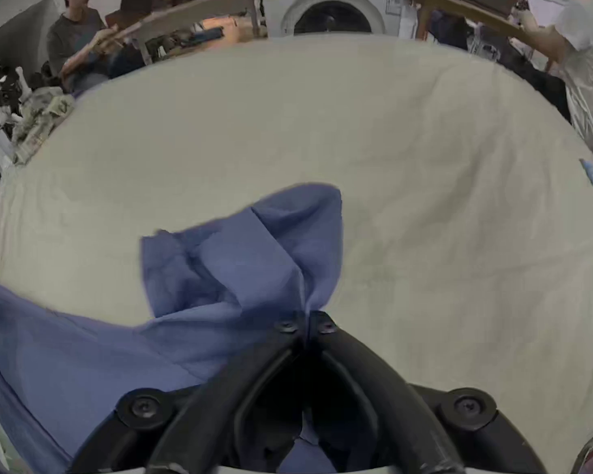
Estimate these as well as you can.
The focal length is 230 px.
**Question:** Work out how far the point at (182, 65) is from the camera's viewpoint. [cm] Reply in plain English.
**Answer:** Relative to the camera, the point at (182, 65) sits at a depth of 43.4 centimetres.

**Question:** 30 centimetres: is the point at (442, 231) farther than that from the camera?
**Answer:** Nope.

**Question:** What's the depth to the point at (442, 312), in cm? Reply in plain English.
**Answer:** Measured from the camera, the point at (442, 312) is 13.2 centimetres away.

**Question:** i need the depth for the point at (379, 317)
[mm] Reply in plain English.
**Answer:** The estimated depth of the point at (379, 317) from the camera is 138 millimetres.

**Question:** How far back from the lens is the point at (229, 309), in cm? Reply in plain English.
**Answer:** The point at (229, 309) sits 12.3 centimetres from the camera.

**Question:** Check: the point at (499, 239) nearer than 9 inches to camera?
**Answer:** Yep.

